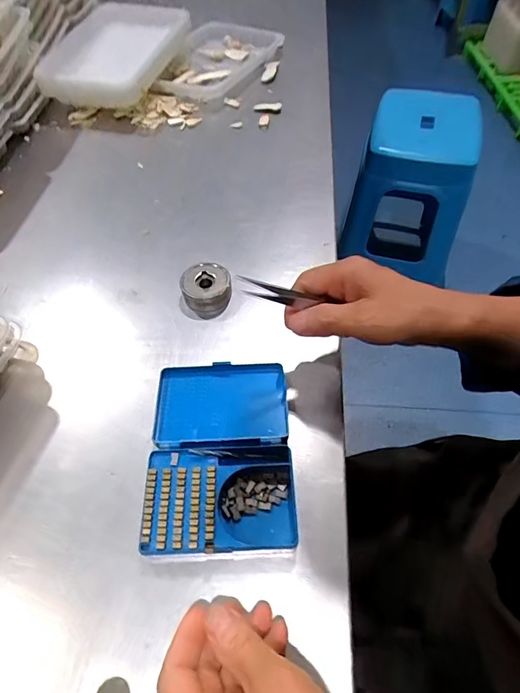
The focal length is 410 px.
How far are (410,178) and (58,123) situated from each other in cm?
78.7

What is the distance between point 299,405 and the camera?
345 mm

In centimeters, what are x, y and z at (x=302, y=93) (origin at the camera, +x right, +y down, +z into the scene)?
(7.3, -43.4, 70.7)

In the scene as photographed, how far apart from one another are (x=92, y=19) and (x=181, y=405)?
0.772 meters

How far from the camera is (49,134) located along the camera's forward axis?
0.592 m

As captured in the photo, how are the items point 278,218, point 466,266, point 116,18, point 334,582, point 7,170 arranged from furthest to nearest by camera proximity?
point 466,266 → point 116,18 → point 7,170 → point 278,218 → point 334,582

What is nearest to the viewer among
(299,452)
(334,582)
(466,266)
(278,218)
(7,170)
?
(334,582)

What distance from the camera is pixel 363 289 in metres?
0.297

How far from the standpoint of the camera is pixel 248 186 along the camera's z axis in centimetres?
53.3

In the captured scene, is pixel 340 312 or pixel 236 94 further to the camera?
pixel 236 94

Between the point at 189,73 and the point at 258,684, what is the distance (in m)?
0.761

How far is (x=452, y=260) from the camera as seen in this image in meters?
1.375

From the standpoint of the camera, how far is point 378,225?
1.527 m

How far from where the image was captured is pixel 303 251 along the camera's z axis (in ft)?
1.501

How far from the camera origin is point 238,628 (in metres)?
0.224

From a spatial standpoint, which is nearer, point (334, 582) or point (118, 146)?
point (334, 582)

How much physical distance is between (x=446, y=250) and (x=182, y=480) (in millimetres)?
1285

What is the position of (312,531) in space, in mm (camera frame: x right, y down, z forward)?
(37, 132, 295)

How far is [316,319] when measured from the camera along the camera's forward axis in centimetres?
30.0

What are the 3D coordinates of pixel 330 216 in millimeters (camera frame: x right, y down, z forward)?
(83, -152, 483)

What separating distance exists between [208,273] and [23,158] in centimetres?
36.4

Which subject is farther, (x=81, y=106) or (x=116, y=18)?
(x=116, y=18)

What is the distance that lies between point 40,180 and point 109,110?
164 millimetres
